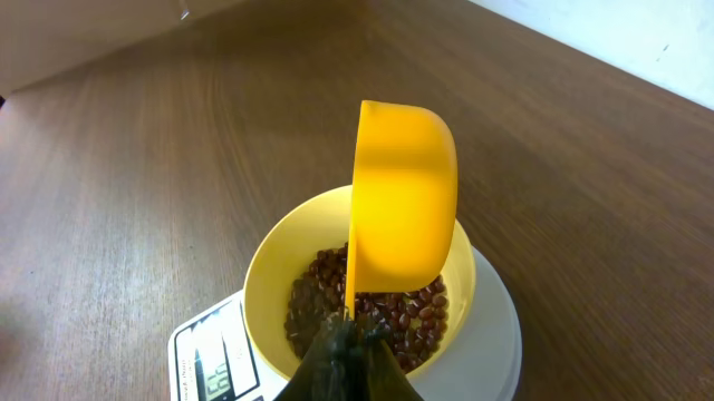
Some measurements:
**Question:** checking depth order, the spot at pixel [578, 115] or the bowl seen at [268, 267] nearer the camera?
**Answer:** The bowl seen at [268, 267].

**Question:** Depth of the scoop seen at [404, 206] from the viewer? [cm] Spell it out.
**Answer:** Ten centimetres.

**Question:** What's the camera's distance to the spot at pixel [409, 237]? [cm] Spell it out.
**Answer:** Ten centimetres.

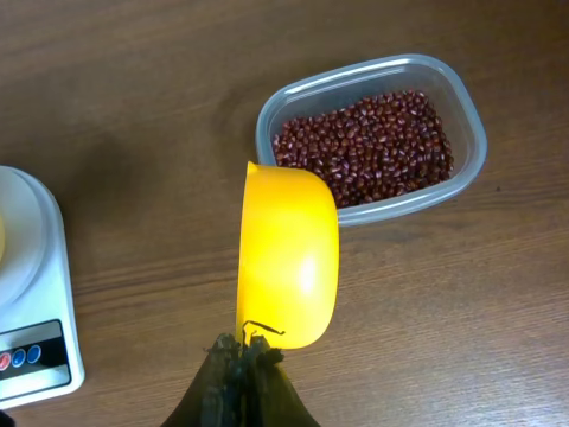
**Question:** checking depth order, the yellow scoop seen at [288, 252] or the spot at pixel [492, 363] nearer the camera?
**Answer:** The yellow scoop seen at [288, 252].

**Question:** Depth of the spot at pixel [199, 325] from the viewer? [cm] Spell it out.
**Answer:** Thirty-three centimetres.

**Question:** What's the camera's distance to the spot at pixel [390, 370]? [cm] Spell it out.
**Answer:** Thirty-two centimetres.

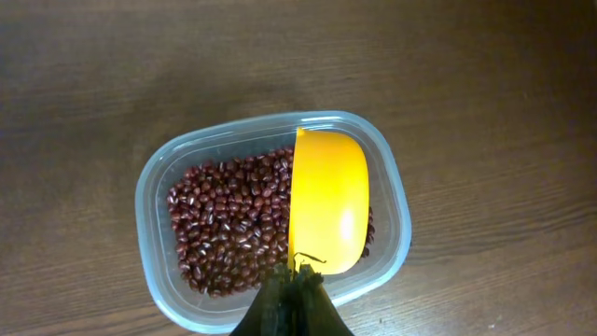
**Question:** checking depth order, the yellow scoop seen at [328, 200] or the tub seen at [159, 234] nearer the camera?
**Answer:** The yellow scoop.

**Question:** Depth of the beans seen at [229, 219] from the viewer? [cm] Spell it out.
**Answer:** Twenty centimetres.

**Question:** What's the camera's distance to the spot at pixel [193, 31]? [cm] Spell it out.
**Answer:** Twenty-seven centimetres.

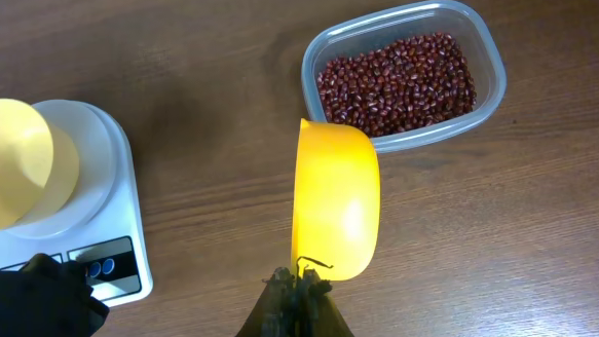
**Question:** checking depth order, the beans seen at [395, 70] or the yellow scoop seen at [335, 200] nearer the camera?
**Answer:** The yellow scoop.

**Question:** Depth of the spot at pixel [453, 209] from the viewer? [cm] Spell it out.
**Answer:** Thirty-two centimetres.

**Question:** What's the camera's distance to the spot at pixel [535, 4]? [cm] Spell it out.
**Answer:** Thirty-five centimetres.

